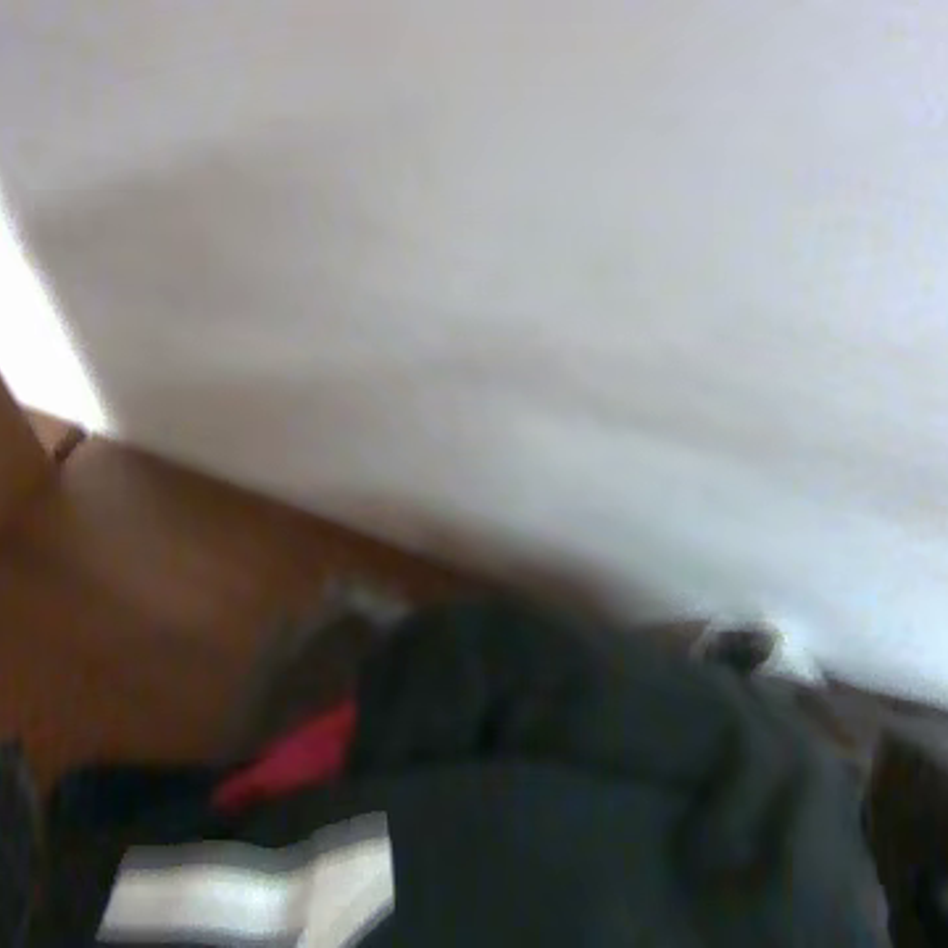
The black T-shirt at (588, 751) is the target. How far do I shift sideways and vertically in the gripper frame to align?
3.6 centimeters right, then 9.5 centimeters down
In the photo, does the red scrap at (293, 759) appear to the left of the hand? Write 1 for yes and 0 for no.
1
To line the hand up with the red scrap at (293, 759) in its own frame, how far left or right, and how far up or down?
4.6 centimeters left, then 10.9 centimeters down
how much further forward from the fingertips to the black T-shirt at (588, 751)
10.3 centimeters
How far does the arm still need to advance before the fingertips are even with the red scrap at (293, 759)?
11.3 centimeters
